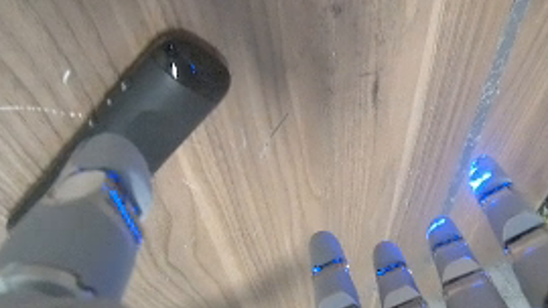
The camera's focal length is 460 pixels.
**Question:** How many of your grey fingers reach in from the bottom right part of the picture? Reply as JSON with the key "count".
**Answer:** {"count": 4}

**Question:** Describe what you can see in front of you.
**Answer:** I see a light wooden surface with visible grain and a pale stripe running along it at the right. A dark, elongated object with rounded corners lies at the left, partly covered by one of my grey digits. More of my grey fingers, with glowing blue lights, reach in from the bottom right.

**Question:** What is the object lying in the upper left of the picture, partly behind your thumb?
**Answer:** It is a dark, elongated object with rounded corners and a glossy end, possibly a remote.

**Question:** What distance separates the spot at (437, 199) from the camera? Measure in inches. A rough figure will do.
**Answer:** 20 in

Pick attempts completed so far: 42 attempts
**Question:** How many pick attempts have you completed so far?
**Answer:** 42 attempts

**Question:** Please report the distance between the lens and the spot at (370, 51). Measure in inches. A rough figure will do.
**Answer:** 12 in

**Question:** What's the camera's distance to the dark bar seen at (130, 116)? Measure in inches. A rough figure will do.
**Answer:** 10 in

